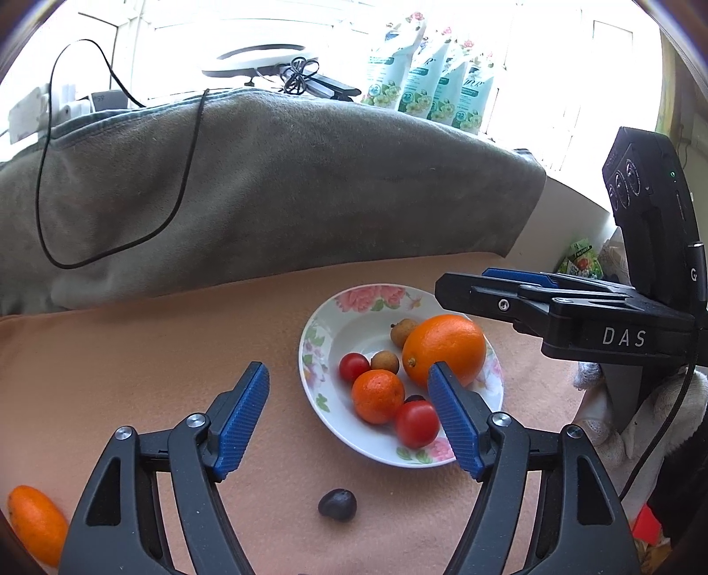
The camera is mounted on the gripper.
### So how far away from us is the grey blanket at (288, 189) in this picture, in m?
roughly 0.212 m

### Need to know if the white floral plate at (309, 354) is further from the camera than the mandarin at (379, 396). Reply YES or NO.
YES

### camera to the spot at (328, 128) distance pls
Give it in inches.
roughly 7.8 in

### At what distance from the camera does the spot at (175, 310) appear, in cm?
roughly 23.2 cm

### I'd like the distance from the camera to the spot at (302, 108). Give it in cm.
roughly 18.4 cm

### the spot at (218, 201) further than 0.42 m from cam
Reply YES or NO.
NO

